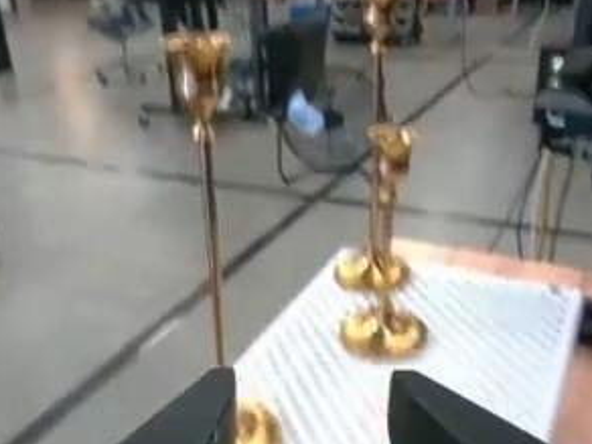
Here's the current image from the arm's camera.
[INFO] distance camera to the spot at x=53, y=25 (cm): 582.9
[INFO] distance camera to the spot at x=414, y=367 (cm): 46.7
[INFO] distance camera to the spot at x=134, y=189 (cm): 342.3
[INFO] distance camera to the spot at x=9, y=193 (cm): 348.3
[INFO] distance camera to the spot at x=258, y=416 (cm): 39.9
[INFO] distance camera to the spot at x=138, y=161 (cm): 382.3
